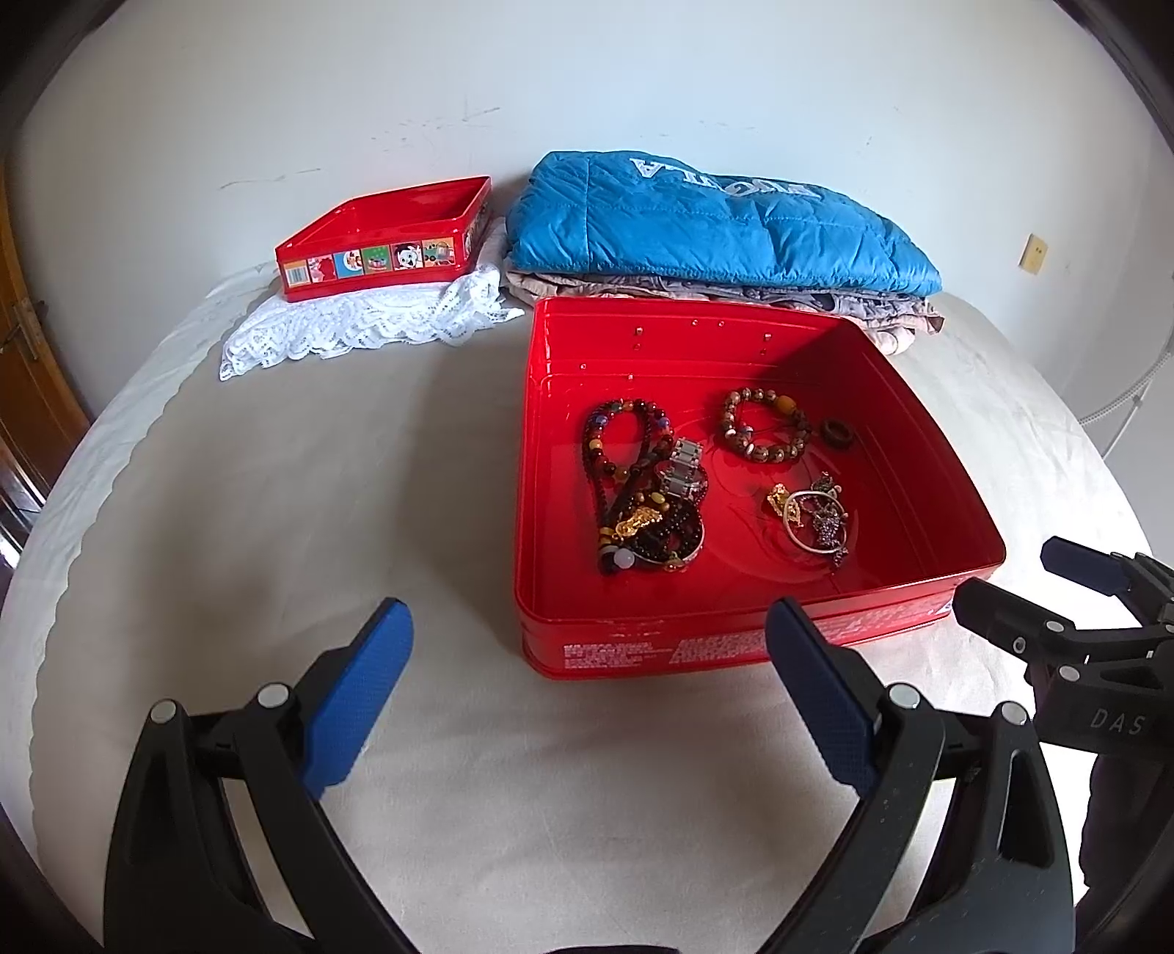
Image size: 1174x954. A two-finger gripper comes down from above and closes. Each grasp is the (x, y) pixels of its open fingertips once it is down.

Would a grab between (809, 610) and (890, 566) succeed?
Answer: No

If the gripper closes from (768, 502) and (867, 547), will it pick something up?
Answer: No

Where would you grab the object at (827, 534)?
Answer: [[769, 534], [855, 509]]

